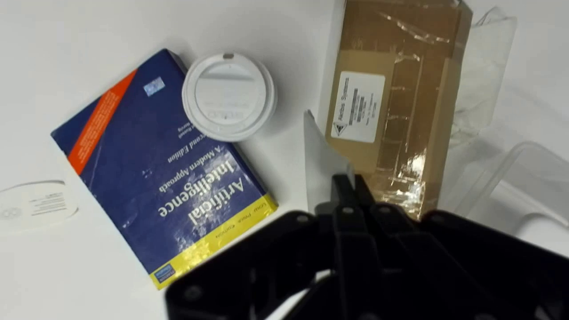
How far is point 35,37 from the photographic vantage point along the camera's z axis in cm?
44.0

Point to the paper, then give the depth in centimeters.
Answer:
[321, 162], 18.0 centimeters

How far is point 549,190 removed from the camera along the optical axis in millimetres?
419

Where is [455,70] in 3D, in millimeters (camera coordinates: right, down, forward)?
(192, -104, 373)

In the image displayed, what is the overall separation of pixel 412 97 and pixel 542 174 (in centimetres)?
21.3

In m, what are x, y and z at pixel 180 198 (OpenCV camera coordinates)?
(-0.132, 0.046, 0.402)

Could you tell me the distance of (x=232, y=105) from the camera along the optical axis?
0.310 m

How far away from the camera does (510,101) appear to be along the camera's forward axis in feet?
1.361

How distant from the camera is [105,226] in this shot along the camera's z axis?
0.454 m

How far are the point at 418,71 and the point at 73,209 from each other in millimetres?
481

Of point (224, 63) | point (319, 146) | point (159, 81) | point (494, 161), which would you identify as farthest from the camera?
point (494, 161)

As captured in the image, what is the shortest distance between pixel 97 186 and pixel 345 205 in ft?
1.225

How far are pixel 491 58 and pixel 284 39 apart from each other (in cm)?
26.1

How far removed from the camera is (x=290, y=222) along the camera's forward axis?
11.8 cm

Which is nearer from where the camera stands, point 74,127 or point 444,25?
point 444,25

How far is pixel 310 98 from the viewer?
0.430m

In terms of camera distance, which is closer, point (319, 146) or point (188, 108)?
point (319, 146)

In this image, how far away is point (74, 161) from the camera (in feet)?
1.322
